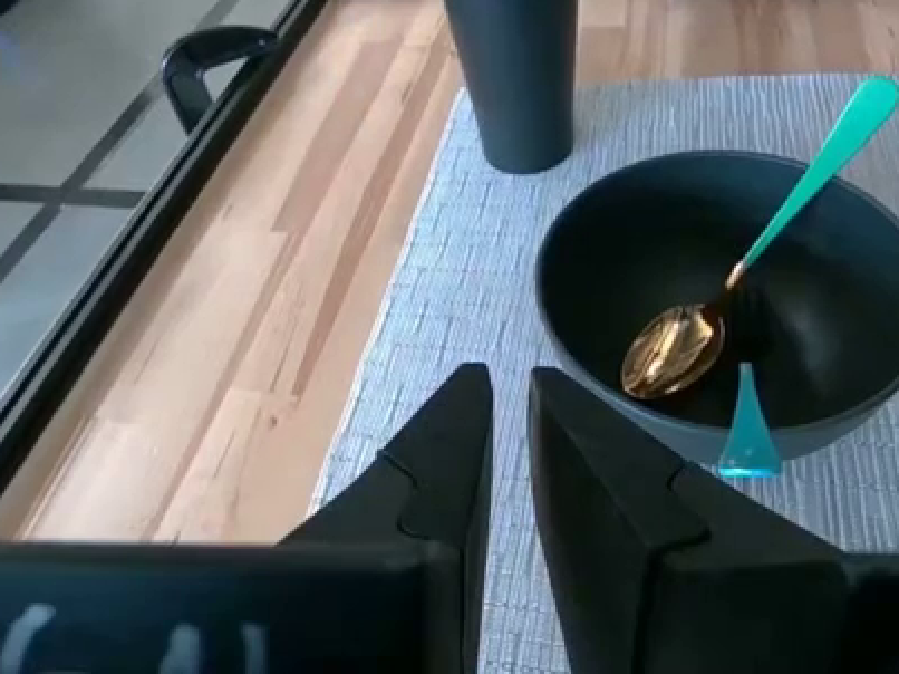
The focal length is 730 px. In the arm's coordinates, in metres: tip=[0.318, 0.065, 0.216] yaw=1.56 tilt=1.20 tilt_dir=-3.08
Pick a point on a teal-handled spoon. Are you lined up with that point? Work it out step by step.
Teal-handled spoon: pixel (815, 177)
Where the gripper would land if lowered vertically: below the image
Gap right in the image ≈ 0.132 m
Gap up in the image ≈ 0.202 m
Image right, in the arm's axes = (cos(yaw), sin(yaw)) = (cos(1.56), sin(1.56)) = (0.011, 1.000)
Image up, in the arm's axes = (-sin(yaw), cos(yaw)) = (-1.000, 0.011)
Move = gap right × image right + gap up × image up = 0.132 × (0.011, 1.000) + 0.202 × (-1.000, 0.011) = (-0.201, 0.134) m
Goal = tip + move = (0.318, 0.065) + (-0.201, 0.134) = (0.117, 0.199) m
Length of the move = √((-0.201)² + 0.134²) = 0.242 m
Lined up (within 0.02 m)? 0.242 ≥ 0.02, so no
